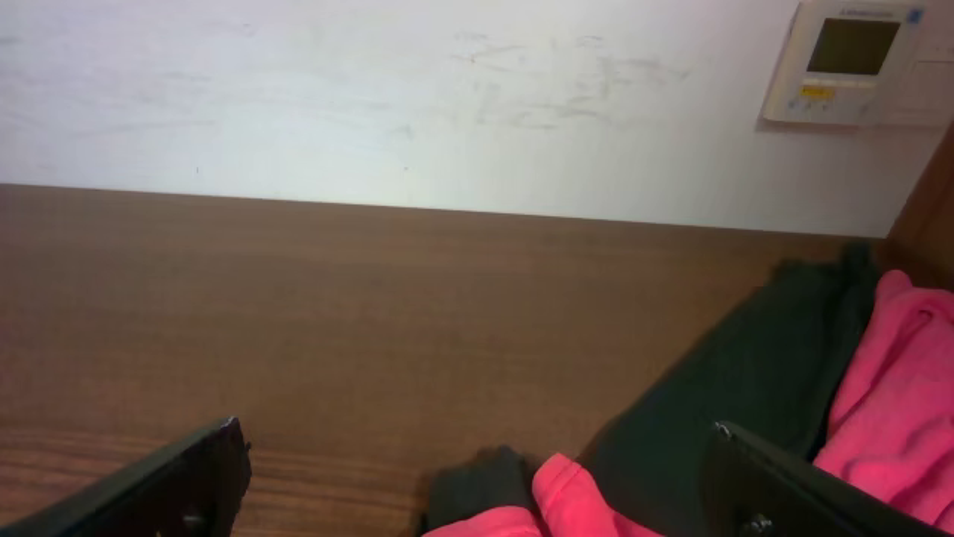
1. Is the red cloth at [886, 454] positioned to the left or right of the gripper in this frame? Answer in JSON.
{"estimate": "right"}
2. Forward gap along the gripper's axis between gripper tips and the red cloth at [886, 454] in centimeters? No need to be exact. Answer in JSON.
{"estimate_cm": 15}
